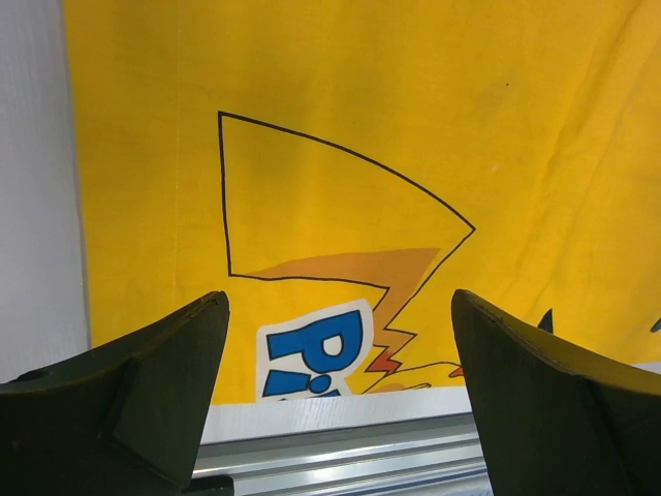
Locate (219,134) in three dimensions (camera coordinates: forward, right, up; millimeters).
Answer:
(193, -56, 55)

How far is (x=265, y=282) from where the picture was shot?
240mm

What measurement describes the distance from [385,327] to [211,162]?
16.3 cm

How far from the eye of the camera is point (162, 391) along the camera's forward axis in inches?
3.78

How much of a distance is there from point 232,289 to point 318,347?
7.7 cm

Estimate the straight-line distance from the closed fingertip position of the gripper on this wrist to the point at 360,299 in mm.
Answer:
119

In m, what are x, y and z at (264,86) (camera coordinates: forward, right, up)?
(0.188, -0.033, 0.076)

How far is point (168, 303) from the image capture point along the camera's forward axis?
0.229 metres

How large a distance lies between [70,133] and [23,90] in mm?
22

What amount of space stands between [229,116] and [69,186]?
0.081 m

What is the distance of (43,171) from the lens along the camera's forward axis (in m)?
0.180

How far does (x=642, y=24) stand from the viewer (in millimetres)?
226

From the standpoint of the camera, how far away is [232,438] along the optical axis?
0.299 metres

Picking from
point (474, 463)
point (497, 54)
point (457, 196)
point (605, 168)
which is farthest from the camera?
point (474, 463)

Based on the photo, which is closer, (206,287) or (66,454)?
(66,454)

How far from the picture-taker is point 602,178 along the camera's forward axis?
27.4 centimetres

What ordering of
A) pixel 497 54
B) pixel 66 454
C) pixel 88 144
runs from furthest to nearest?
pixel 497 54, pixel 88 144, pixel 66 454

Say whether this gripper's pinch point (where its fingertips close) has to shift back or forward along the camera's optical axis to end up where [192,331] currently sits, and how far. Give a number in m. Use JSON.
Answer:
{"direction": "back", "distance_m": 0.035}

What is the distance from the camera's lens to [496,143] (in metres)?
0.238

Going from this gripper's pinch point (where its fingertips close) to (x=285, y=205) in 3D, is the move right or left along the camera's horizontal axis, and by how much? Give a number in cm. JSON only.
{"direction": "left", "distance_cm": 2.8}

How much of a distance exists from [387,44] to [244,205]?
10.7 centimetres

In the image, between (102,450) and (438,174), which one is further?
(438,174)

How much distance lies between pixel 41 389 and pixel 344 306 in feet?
0.696

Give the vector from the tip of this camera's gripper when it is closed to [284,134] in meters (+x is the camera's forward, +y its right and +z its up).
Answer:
(0.052, -0.027, 0.076)

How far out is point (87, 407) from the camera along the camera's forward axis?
0.068 m

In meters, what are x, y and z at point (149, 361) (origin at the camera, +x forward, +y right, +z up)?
(0.089, -0.041, -0.025)
